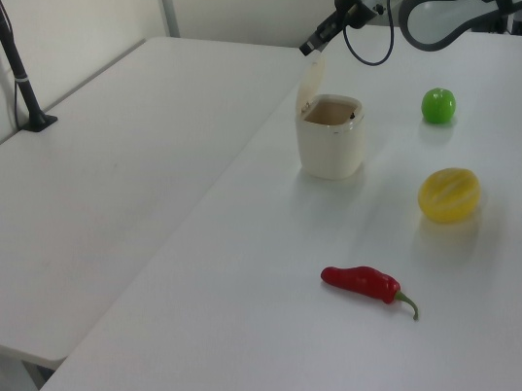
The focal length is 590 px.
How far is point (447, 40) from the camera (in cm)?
92.1
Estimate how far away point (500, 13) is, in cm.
87.8
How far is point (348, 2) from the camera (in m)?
1.037
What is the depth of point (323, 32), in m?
1.068
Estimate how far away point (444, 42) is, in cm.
92.3
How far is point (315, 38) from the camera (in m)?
1.087
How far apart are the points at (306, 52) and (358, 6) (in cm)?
15.2
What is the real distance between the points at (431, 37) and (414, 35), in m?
0.026
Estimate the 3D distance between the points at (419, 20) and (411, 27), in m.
0.018
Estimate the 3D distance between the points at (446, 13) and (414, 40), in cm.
6.6
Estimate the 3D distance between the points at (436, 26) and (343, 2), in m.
0.211
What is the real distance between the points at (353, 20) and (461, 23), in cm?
22.4
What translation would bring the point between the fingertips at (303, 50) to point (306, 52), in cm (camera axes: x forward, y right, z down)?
-1.7, 0.6, 0.8
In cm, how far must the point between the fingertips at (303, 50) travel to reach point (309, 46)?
2.9
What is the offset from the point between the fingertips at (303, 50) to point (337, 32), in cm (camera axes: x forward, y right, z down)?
-7.3, 6.4, -1.6
